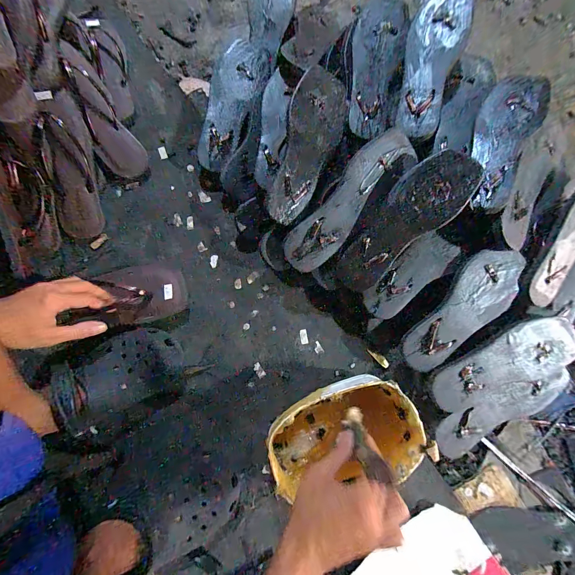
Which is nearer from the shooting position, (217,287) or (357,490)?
(357,490)

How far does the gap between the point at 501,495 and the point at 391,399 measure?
0.26 metres

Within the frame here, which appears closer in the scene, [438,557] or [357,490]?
[357,490]

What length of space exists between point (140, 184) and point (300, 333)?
37.9 centimetres

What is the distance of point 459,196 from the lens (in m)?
0.42

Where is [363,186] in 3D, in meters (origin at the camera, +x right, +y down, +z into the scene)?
(0.113, -0.151, 0.452)

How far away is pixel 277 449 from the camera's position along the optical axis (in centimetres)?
41.7

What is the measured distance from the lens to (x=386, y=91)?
47.7cm

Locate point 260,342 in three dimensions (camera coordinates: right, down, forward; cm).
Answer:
(-4.5, 9.0, 49.8)

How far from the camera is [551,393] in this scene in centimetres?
46.4

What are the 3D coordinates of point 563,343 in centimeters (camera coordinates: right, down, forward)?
(40.4, 8.2, 44.3)

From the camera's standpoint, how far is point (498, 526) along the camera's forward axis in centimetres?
45.2

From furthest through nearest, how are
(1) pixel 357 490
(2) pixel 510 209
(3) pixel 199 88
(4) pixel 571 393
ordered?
(3) pixel 199 88, (4) pixel 571 393, (2) pixel 510 209, (1) pixel 357 490

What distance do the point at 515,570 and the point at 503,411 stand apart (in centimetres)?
23.1

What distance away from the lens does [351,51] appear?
49.1cm

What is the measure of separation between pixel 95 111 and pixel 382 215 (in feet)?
1.60

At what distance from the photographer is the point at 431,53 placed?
45.9cm

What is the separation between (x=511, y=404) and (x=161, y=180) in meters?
0.67

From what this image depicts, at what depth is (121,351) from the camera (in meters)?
0.44

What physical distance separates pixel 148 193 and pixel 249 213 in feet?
0.62

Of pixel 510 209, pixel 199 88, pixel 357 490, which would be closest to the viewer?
pixel 357 490

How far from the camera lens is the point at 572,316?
0.47 m
